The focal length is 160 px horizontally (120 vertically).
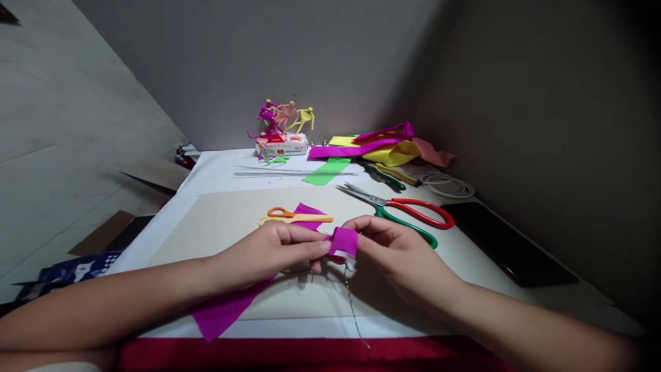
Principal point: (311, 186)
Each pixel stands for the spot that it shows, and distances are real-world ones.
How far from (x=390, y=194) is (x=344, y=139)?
30.2cm

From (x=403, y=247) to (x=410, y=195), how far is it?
0.225 meters

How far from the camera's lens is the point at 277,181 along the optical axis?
424 mm

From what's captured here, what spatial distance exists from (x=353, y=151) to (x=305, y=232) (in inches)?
14.71

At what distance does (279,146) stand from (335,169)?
0.209 metres

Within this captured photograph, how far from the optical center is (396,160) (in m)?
0.436

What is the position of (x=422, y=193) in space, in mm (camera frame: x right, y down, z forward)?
(237, 20, 343)

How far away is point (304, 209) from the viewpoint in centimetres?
31.4

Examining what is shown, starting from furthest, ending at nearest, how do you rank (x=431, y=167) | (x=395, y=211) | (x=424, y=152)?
(x=431, y=167)
(x=424, y=152)
(x=395, y=211)

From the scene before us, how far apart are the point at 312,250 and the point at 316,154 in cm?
40.2

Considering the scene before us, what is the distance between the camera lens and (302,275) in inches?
8.91

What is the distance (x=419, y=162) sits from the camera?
0.454 meters

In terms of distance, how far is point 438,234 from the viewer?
0.858 ft

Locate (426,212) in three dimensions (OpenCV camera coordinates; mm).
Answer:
(212, 65, 294)

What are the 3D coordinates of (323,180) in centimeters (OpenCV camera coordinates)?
(3.3, -2.1, 41.5)

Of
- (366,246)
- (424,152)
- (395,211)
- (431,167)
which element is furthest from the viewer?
(431,167)

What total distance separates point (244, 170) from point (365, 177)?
354 millimetres

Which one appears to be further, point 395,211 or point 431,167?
point 431,167

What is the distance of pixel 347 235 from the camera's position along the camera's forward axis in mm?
166

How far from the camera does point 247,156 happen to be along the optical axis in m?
0.562

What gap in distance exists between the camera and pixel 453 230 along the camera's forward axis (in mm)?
268

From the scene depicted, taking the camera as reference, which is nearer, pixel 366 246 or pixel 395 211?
pixel 366 246
